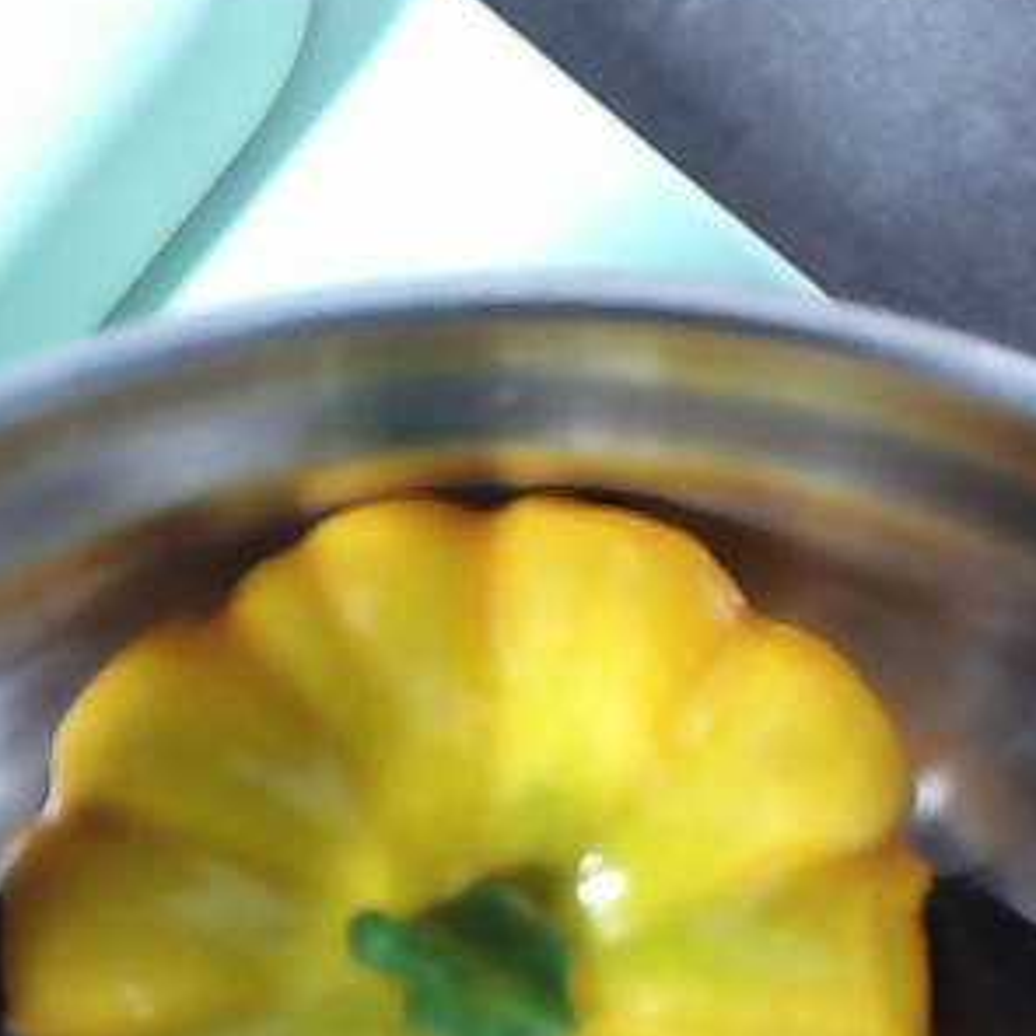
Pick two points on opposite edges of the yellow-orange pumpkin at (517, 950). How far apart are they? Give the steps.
Actual size ≈ 6.2 cm
Edges: (8, 950), (922, 950)
Size in the image = 922 - 8 = 914 px
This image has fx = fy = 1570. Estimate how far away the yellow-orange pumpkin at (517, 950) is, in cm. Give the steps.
Distance from the camera = focal length * actual size / size in the image = 1570 * 6.2 / 914 = 10.6 cm
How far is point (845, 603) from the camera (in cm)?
13.6
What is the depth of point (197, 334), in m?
0.108
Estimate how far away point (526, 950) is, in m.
0.102
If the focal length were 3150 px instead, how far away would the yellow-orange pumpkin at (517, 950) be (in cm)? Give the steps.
Distance from the camera = focal length * actual size / size in the image = 3150 * 6.2 / 914 = 21.4 cm
